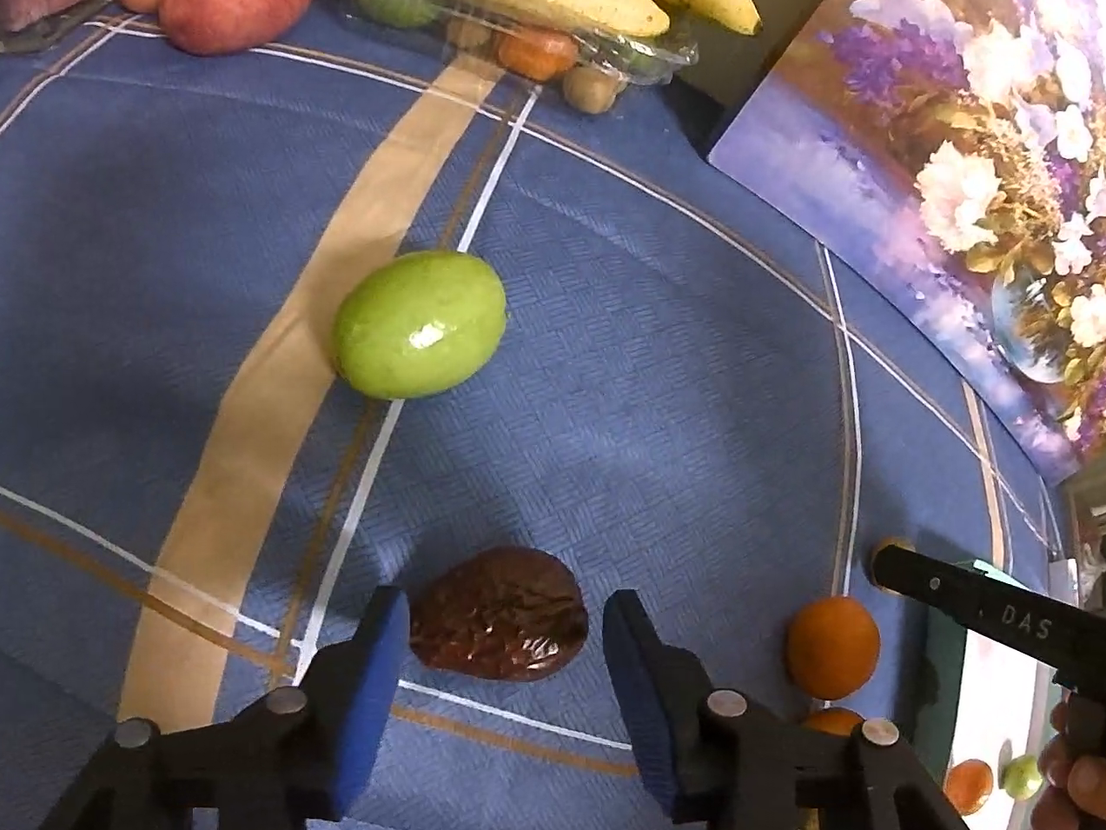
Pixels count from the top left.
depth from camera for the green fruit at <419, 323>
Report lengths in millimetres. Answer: About 130 millimetres.
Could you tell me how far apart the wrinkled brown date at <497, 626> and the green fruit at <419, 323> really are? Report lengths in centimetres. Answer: About 7.6 centimetres.
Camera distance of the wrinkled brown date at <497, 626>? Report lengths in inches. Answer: About 4.7 inches.
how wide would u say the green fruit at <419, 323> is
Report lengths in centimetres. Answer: About 4.8 centimetres.
